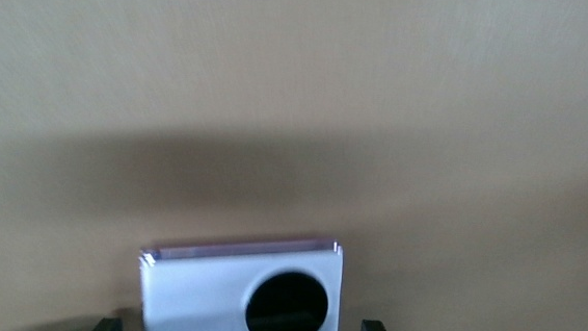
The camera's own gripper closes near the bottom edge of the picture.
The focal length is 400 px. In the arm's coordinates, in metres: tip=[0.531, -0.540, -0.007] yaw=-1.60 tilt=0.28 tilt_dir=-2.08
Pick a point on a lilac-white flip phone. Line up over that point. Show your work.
Lilac-white flip phone: at (197, 307)
Where the gripper would land: (242, 328)
Gap right in the image ≈ -0.019 m
Gap up in the image ≈ 0.018 m
Image right, in the arm's axes = (cos(yaw), sin(yaw)) = (cos(-1.60), sin(-1.60)) = (-0.029, -1.000)
Image up, in the arm's axes = (-sin(yaw), cos(yaw)) = (1.000, -0.029)
Move = gap right × image right + gap up × image up = -0.019 × (-0.029, -1.000) + 0.018 × (1.000, -0.029) = (0.019, 0.018) m
Goal = tip + move = (0.531, -0.540) + (0.019, 0.018) = (0.550, -0.522) m
Distance to move = √(0.019² + 0.018²) = 0.026 m
Lined up before the move (within 0.02 m)? 0.026 ≥ 0.02, so no
